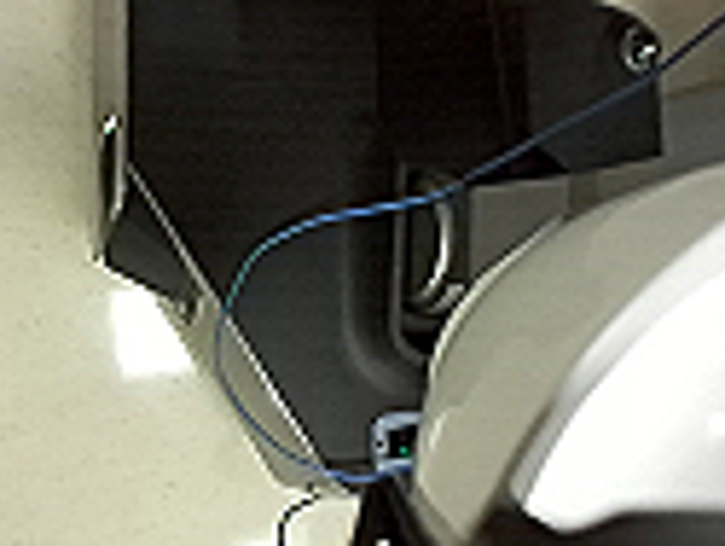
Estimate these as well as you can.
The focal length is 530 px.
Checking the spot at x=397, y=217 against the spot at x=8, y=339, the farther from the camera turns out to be the spot at x=8, y=339.
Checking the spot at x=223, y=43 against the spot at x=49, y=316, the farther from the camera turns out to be the spot at x=49, y=316.
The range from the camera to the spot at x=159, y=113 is 16.2 inches.
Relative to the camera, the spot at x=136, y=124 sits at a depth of 15.9 inches.
